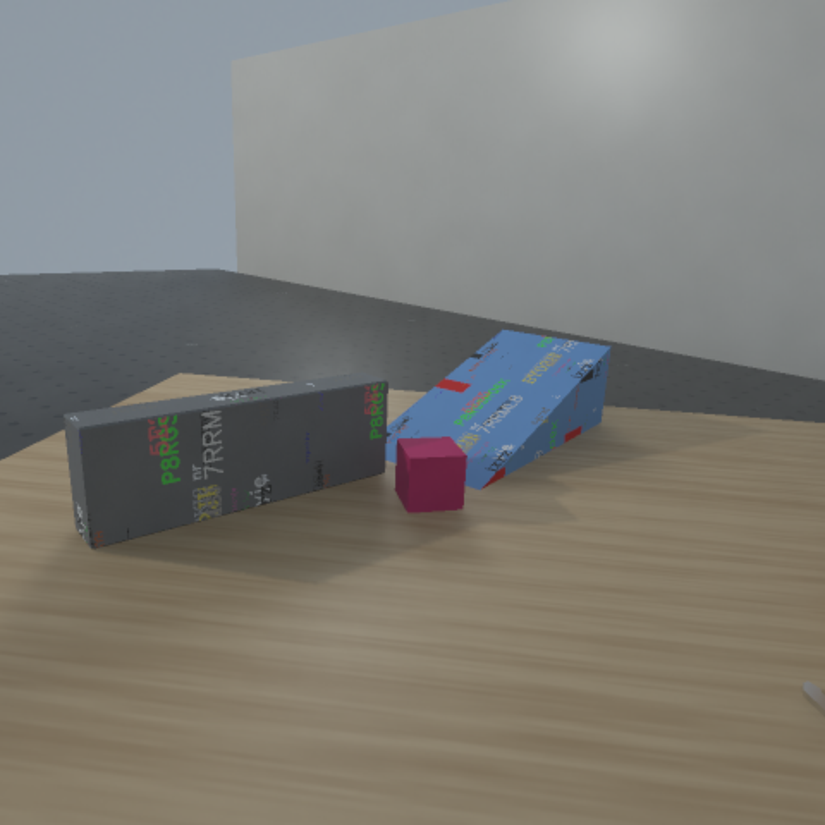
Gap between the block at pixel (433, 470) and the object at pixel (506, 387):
0.8 centimetres
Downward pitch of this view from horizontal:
17 deg
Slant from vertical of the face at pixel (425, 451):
88 deg
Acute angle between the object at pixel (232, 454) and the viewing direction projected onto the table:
50 deg
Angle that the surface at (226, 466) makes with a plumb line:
0 deg
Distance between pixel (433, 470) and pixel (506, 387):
12.4 centimetres
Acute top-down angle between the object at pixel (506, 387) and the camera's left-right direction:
53 deg
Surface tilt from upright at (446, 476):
0 deg
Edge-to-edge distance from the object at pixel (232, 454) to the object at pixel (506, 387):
1.0 centimetres
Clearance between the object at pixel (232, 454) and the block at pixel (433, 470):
1.9 centimetres
